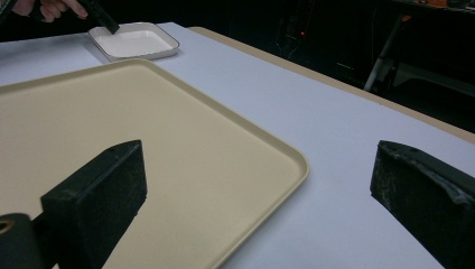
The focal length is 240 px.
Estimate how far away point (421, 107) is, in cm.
94.8
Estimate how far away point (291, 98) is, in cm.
41.8
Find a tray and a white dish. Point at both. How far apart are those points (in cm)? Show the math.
Tray: pixel (224, 170), depth ≈ 26.5 cm
White dish: pixel (139, 40), depth ≈ 56.2 cm
Gap in the image plane ≈ 33.3 cm
Depth gap = 56.2 - 26.5 = 29.7 cm
Total distance = √(gap in the image plane² + depth gap²) = √(33.3² + 29.7²) = 44.6 cm
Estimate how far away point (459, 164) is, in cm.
31.9
